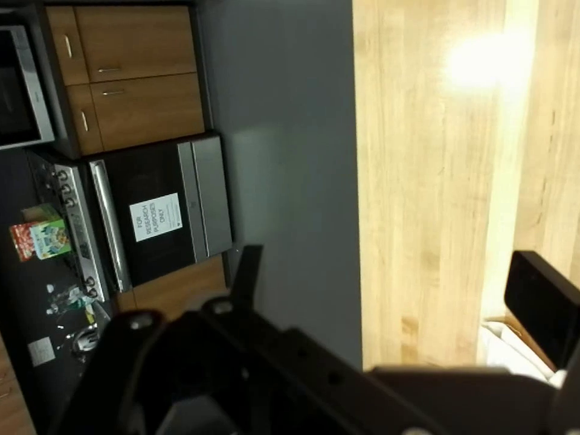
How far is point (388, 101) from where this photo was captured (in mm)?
503

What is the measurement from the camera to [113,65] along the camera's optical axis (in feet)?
7.426

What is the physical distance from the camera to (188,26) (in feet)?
8.097

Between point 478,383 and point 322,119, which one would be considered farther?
point 322,119

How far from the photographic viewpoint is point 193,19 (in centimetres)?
253.2

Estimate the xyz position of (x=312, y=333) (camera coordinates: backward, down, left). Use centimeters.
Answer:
(-254.9, 67.1, -13.2)

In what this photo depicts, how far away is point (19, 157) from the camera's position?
2.467 metres

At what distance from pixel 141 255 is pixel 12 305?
837mm

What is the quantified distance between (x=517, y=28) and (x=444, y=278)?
27.0cm

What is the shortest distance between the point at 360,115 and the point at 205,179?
226.3 cm

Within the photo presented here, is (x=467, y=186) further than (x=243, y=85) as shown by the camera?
No

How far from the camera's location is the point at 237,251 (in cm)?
297.9

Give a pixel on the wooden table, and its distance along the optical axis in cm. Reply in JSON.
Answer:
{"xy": [427, 180], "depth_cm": 49.0}

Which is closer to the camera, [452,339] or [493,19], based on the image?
[493,19]

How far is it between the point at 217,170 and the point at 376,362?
2245 millimetres

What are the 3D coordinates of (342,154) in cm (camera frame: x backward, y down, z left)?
(-194.6, -27.6, -23.4)

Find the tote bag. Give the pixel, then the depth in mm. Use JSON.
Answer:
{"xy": [515, 356], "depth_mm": 429}

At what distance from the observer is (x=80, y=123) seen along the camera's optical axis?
7.321ft

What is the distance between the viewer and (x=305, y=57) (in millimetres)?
1956
